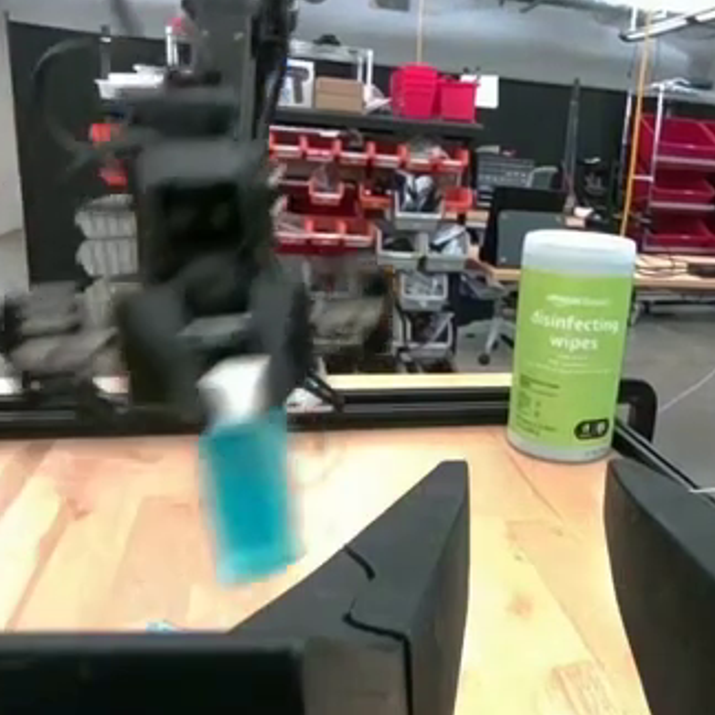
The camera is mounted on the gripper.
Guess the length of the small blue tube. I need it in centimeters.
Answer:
Probably 6.5cm.
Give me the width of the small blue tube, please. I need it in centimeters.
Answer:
Around 3.5cm across.
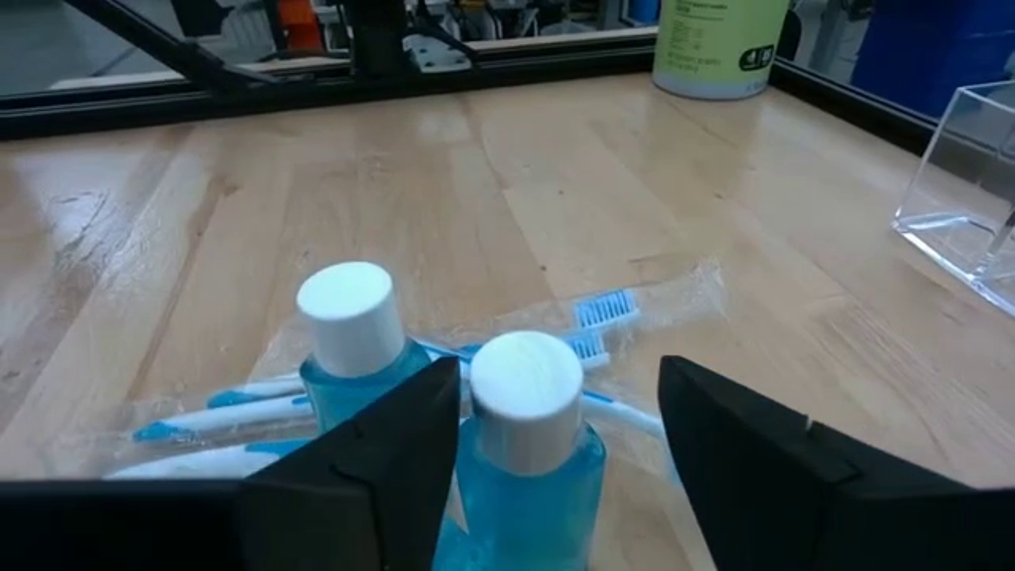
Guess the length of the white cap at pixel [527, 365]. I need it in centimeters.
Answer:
Probably 2.9cm.
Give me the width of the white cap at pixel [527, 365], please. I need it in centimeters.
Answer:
Around 2.0cm across.
